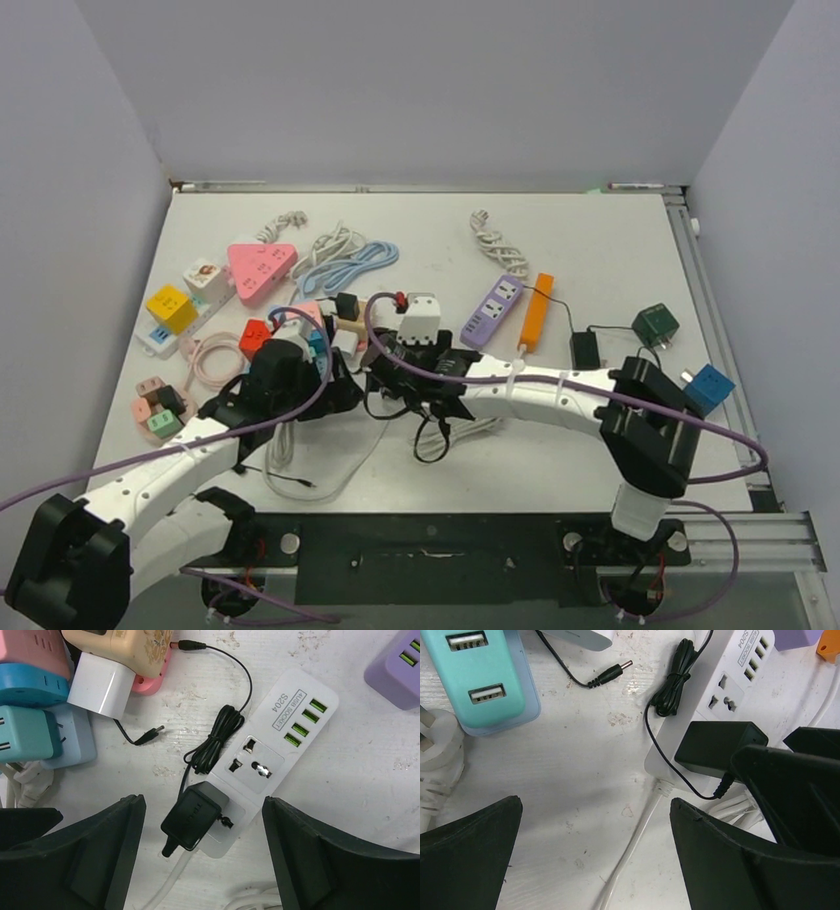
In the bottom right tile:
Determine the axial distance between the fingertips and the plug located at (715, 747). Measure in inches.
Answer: Something like 1.5 in.
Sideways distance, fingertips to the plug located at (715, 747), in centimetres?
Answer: From here, 7.9 cm right.
